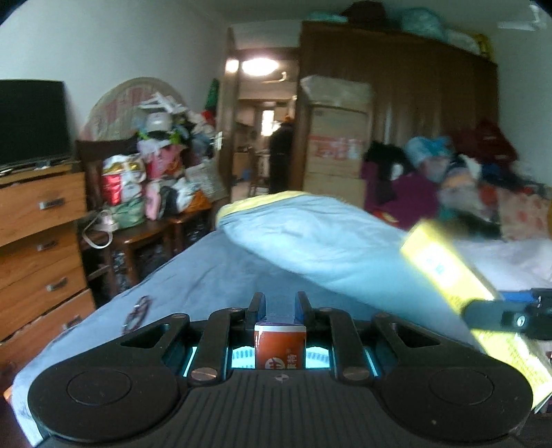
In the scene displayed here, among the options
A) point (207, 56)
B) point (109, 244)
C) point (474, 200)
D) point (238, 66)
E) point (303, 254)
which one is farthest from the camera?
point (238, 66)

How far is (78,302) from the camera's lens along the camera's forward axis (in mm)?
956

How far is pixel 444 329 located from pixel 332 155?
1.511m

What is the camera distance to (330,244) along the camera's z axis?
87.7cm

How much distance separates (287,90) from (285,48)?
64.8 centimetres

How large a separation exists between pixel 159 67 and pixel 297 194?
1.689 m

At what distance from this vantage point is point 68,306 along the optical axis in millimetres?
893

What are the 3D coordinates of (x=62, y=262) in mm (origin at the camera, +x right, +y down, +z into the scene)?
(-1011, 129, 863)

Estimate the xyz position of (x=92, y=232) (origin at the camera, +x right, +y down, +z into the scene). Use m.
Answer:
(-1.022, -0.010, 1.117)

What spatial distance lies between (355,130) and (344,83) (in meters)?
0.377

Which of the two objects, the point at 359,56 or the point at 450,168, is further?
the point at 359,56

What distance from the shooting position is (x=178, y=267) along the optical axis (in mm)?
796

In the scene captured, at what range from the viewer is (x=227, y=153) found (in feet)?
8.445

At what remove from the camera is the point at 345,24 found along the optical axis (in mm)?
1750

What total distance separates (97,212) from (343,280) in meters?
1.340

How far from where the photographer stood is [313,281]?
2.632ft

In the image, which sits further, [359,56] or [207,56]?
[207,56]

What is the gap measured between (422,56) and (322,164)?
1473mm

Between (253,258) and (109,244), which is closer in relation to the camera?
(253,258)

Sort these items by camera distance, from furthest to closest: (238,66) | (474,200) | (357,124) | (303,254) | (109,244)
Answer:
1. (238,66)
2. (357,124)
3. (474,200)
4. (109,244)
5. (303,254)

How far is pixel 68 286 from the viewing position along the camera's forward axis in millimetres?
901

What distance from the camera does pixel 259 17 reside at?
204.4 cm

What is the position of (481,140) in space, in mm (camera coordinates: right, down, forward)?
(1568, -741, 1502)
